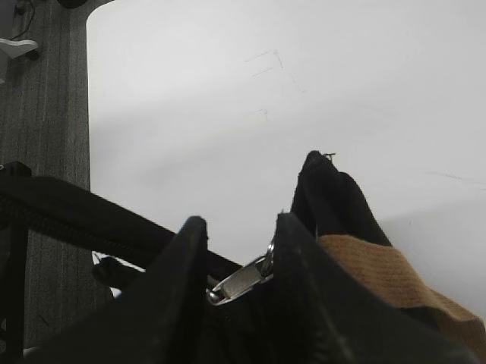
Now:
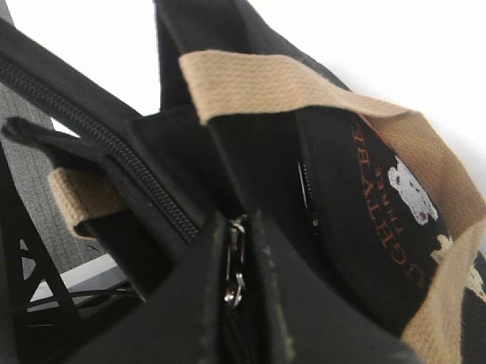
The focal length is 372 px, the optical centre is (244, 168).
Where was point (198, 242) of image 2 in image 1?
on the gripper
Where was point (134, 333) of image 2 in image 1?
on the gripper
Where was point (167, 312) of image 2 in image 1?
on the gripper
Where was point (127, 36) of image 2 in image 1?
[191, 143]
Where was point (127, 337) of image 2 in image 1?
on the gripper
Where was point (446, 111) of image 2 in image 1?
out of view
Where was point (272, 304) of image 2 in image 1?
on the gripper
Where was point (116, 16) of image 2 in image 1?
[187, 123]
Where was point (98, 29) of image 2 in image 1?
[165, 129]
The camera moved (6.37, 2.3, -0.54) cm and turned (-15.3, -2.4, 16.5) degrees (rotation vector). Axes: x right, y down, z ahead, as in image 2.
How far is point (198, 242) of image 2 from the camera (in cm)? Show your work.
Same point in image 1: it moves with the camera, so can't triangulate
Estimated depth ≈ 9.8 cm
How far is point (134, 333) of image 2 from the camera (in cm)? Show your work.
Same point in image 1: it moves with the camera, so can't triangulate
Estimated depth ≈ 6.2 cm
